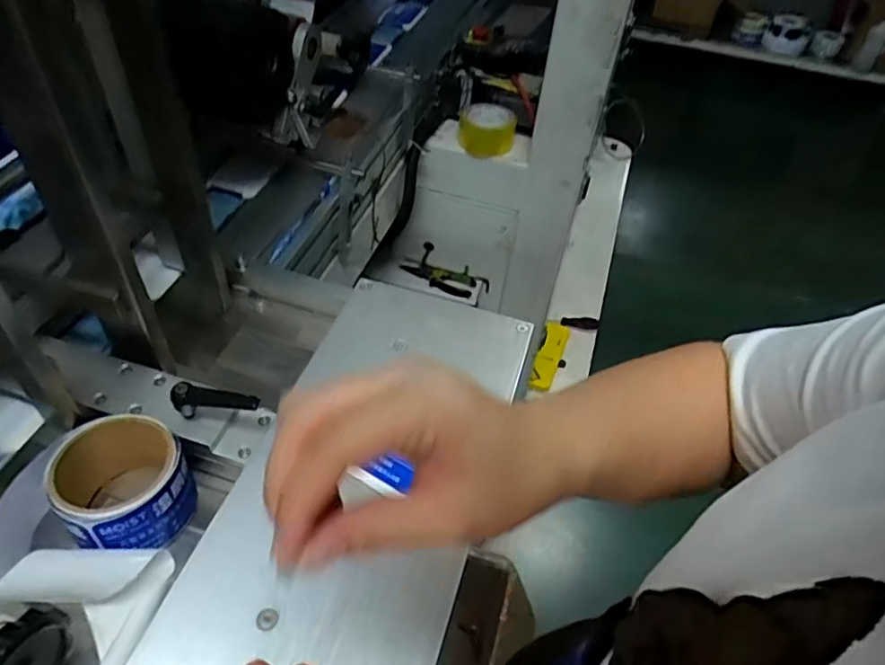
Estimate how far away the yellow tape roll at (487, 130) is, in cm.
109.7
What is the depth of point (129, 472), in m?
0.437
